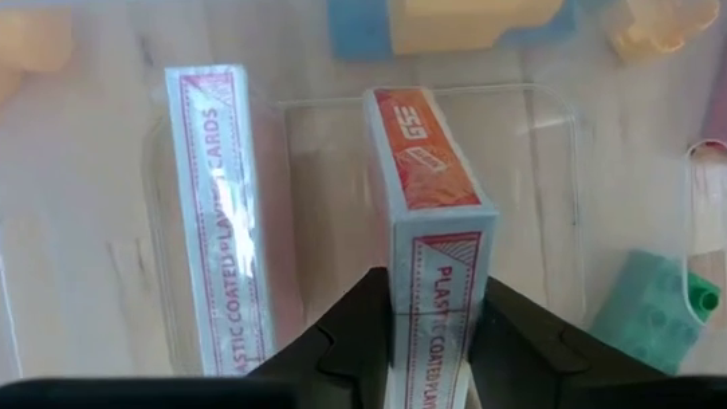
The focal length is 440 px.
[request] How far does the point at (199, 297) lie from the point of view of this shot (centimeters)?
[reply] 10.9
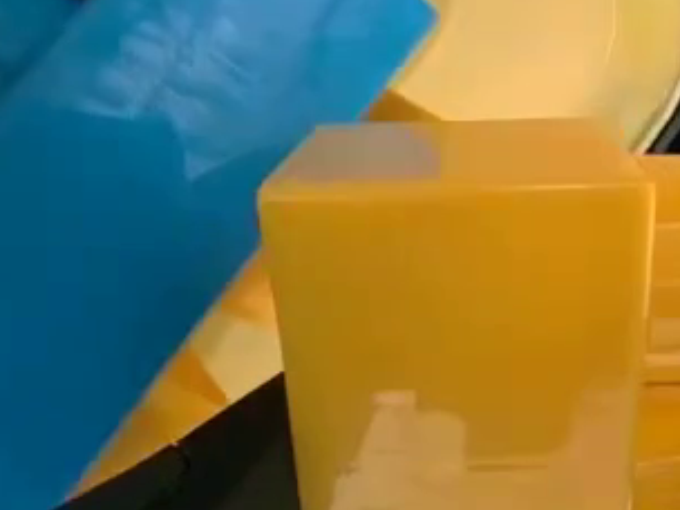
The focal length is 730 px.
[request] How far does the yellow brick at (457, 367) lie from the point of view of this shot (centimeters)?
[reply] 7.4
